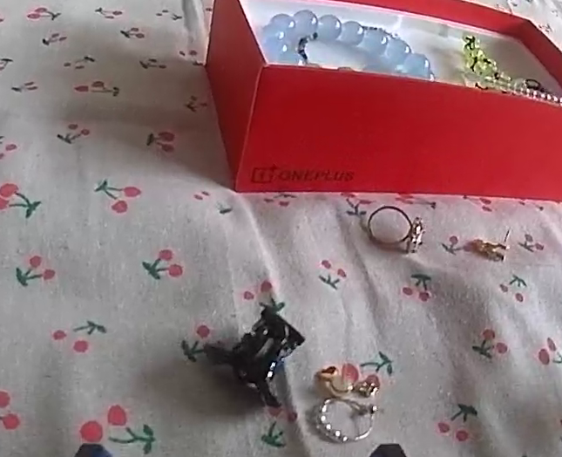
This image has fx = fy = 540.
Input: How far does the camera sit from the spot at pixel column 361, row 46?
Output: Close to 23.0 centimeters.
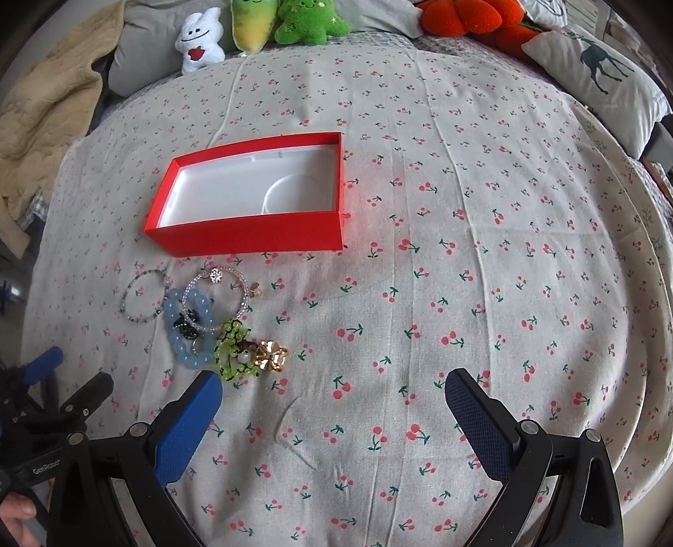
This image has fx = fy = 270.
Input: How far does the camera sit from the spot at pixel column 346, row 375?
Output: Close to 18.2 centimeters.
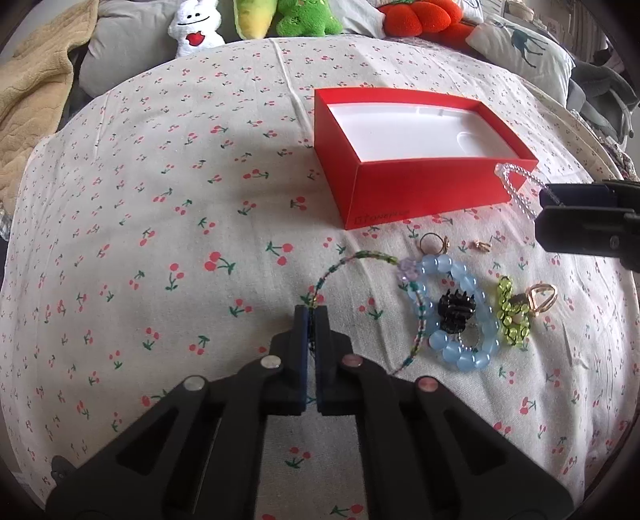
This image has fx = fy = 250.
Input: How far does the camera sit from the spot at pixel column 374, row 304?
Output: Close to 12.8 centimeters.
